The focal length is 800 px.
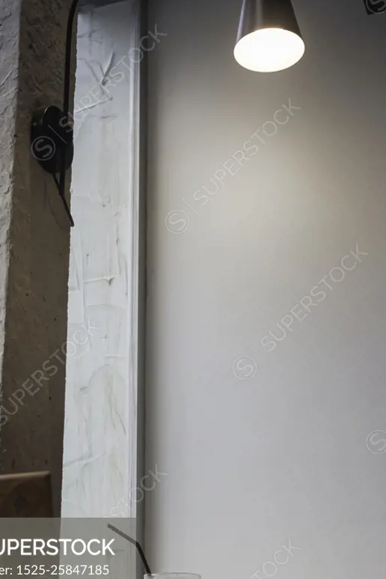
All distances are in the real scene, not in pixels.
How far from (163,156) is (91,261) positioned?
1.67 ft

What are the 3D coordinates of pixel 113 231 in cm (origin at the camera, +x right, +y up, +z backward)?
(-30, 22, -304)

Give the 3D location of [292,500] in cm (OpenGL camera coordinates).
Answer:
(33, -69, -260)

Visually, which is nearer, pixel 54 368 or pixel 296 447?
pixel 54 368

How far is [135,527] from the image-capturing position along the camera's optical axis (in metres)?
2.72

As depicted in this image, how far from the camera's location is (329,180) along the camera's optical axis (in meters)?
2.86

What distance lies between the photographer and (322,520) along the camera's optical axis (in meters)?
2.55

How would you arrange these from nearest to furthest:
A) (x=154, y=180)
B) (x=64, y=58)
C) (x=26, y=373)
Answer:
(x=26, y=373) → (x=64, y=58) → (x=154, y=180)

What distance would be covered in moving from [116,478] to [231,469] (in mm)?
415

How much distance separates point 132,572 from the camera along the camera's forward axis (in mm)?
2744

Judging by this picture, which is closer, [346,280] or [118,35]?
[346,280]

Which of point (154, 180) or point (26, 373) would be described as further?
point (154, 180)

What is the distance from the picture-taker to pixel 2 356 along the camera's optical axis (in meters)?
1.52

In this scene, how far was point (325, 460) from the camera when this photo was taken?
2597 mm

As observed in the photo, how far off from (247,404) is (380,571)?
2.23 ft

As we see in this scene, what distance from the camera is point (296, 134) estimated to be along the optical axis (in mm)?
2954

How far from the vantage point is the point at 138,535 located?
2.73m

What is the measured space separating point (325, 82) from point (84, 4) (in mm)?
1055

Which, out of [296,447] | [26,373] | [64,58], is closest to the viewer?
[26,373]

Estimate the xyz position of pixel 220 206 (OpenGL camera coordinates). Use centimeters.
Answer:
(10, 31, -298)

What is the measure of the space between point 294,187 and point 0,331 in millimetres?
1616

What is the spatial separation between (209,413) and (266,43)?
4.05 ft

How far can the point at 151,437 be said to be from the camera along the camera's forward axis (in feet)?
9.33
